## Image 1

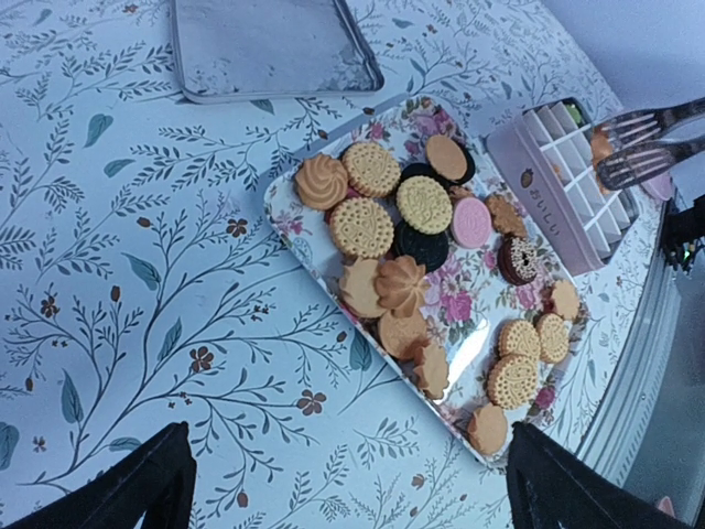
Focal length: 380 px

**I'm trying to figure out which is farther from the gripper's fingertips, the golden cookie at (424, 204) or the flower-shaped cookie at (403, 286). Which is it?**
the golden cookie

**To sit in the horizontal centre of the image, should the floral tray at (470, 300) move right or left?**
left

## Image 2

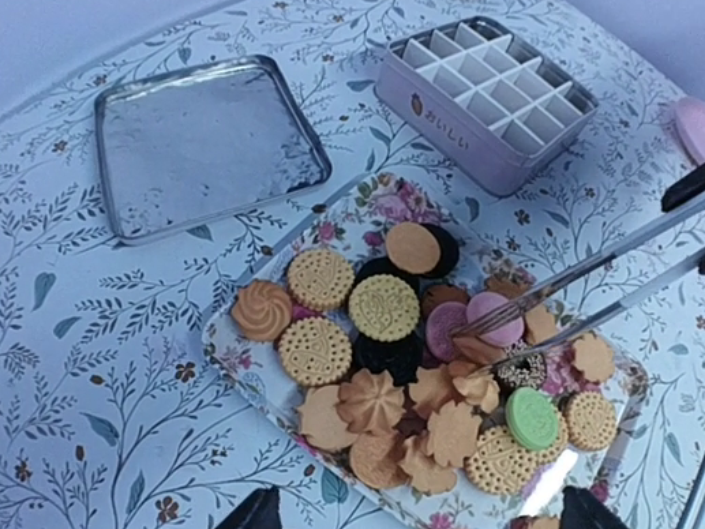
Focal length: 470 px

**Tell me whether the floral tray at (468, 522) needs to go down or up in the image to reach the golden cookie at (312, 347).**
up

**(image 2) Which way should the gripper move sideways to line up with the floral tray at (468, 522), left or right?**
right

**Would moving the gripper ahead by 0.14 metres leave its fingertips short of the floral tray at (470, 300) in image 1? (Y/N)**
Y

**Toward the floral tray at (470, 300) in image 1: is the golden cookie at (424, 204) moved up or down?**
down

